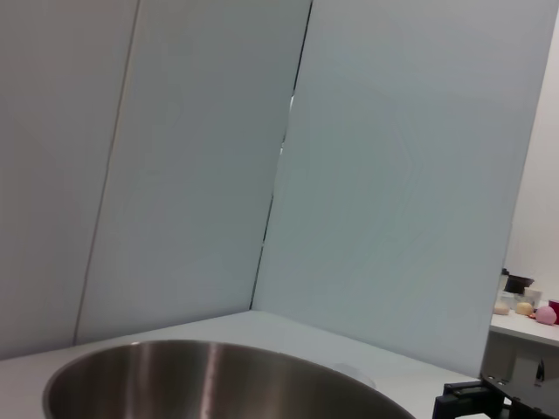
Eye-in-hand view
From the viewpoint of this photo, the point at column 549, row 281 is 2434 millimetres away.
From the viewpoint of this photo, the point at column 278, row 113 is 911 millimetres away.
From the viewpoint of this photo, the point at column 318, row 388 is 385 millimetres away.
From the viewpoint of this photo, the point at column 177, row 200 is 722 millimetres away.
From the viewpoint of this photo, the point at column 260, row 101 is 856 millimetres away.
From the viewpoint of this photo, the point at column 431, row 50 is 852 millimetres away.
